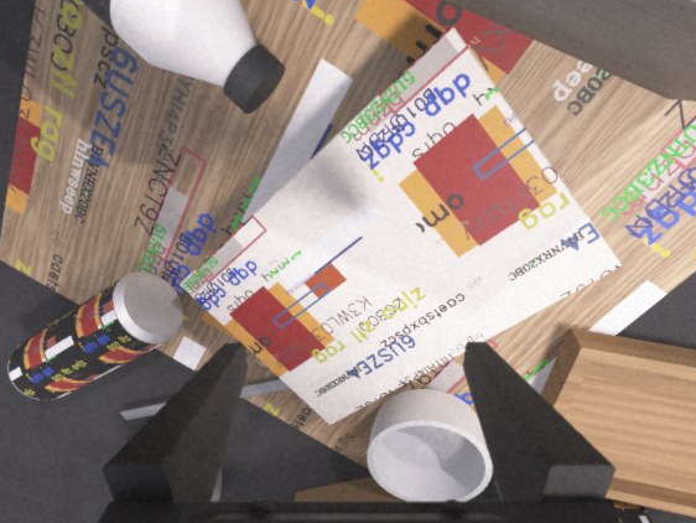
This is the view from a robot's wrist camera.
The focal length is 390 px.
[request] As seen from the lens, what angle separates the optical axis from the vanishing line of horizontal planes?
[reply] 63 degrees.
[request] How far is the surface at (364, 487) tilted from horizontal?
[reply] 90 degrees.
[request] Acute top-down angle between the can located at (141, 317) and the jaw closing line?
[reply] 31 degrees.
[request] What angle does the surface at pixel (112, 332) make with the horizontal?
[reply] 4 degrees.
